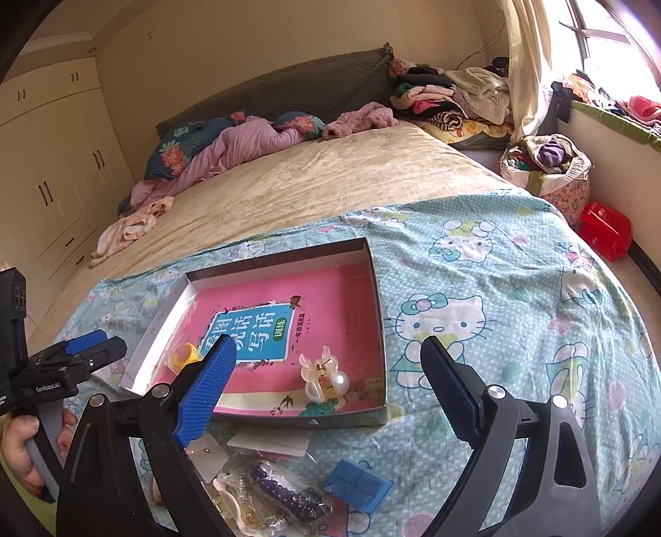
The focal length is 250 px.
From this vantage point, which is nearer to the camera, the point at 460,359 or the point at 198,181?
the point at 460,359

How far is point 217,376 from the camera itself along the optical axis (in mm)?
92

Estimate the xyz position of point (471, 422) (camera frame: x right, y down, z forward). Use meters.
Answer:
(0.046, 0.048, 0.061)

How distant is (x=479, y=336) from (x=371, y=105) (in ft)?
5.117

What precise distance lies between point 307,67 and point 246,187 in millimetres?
1448

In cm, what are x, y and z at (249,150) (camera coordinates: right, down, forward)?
(-46.4, -70.7, 132.3)

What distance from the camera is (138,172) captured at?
82.99 inches

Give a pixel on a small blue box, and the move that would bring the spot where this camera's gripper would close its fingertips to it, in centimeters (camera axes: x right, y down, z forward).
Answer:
(357, 485), offset (1.9, 10.9, -0.4)

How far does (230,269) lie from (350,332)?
21.6 centimetres

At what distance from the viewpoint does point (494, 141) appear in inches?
45.37

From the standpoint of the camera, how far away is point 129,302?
42.7cm

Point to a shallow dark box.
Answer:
(378,314)

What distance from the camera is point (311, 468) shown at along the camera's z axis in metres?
0.160

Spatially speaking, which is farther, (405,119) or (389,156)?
(405,119)

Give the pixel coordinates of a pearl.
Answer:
(324, 374)

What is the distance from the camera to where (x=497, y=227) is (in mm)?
327

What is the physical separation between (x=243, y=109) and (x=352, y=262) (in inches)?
77.50

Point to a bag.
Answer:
(289, 492)

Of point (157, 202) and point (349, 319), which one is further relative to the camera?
point (157, 202)

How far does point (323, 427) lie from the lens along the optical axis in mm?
175

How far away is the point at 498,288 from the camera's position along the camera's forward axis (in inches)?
9.41
